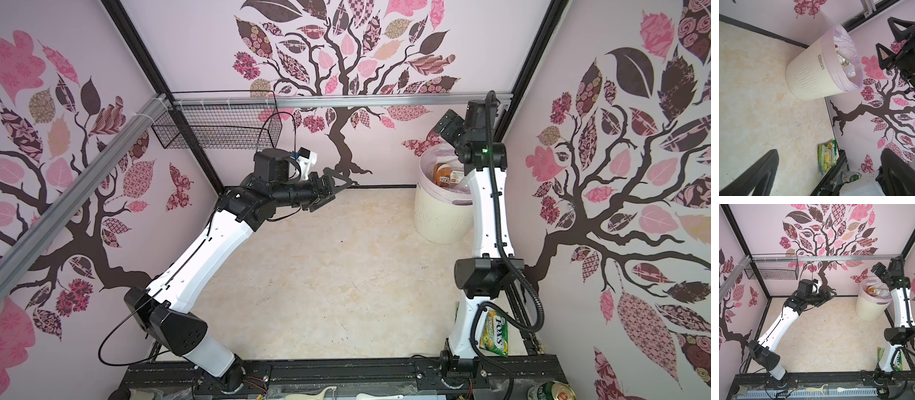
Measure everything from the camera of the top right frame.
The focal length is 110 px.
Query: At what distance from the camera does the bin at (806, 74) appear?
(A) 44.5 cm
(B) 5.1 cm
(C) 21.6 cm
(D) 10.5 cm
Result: A
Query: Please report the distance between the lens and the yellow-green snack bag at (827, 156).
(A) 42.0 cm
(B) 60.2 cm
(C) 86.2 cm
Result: B
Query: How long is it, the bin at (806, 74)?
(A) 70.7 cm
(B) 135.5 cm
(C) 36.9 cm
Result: C
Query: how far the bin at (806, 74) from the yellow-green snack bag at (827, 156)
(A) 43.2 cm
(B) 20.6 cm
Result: A
